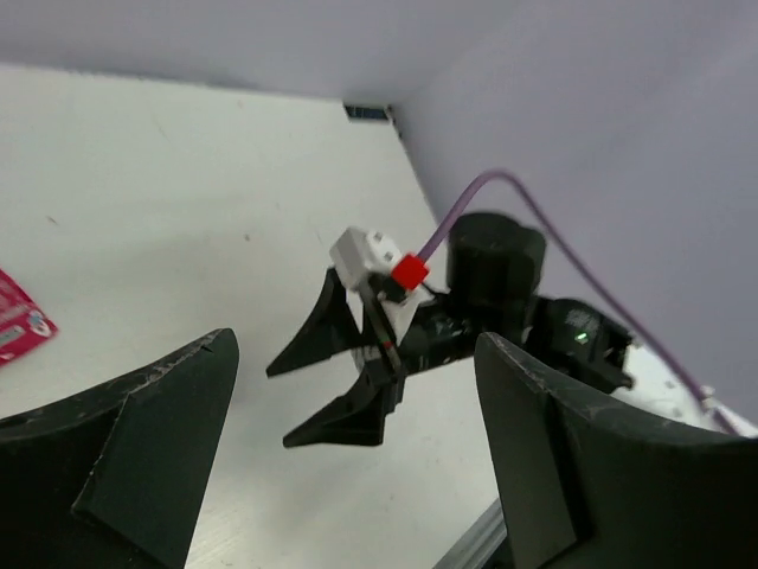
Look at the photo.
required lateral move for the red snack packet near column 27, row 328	left
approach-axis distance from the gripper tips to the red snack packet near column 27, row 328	14.3 centimetres
